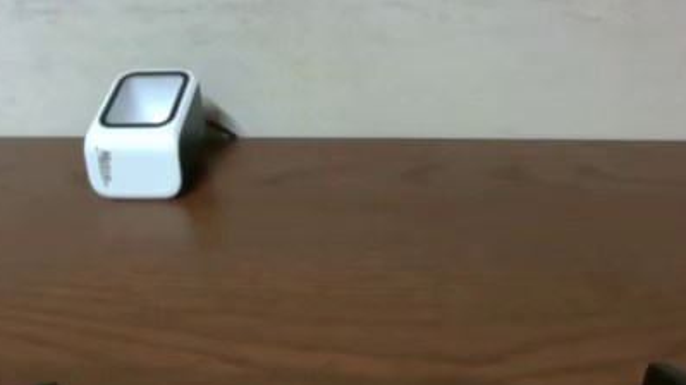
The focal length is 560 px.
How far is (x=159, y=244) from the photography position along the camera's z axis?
17.45 inches

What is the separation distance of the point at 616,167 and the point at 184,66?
449 mm

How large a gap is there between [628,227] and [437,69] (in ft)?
0.799

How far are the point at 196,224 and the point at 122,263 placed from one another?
71mm

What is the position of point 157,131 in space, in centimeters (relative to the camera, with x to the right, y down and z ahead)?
(-16.0, -5.2, 48.2)

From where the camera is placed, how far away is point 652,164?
21.22 inches

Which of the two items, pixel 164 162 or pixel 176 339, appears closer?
pixel 176 339

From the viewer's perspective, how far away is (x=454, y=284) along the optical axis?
15.21 inches

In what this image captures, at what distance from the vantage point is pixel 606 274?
39.1 centimetres

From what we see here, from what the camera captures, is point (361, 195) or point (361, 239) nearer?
point (361, 239)

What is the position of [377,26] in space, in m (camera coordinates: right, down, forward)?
(0.034, -0.164, 0.564)

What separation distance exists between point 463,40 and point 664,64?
7.87 inches

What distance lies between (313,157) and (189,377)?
30.1 cm

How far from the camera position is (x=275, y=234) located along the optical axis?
451 millimetres

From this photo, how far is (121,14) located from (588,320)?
20.49 inches

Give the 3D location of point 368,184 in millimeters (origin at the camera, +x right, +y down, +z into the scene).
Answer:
(24, -7, 521)

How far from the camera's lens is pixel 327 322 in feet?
1.167

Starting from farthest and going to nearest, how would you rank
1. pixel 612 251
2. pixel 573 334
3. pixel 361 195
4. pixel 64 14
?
pixel 64 14
pixel 361 195
pixel 612 251
pixel 573 334

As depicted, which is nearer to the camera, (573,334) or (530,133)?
(573,334)

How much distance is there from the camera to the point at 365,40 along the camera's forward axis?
1.875 feet

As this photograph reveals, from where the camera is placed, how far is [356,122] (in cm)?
61.3

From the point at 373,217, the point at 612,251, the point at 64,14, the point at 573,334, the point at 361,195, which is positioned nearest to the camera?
the point at 573,334

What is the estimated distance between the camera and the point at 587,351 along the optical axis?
325mm
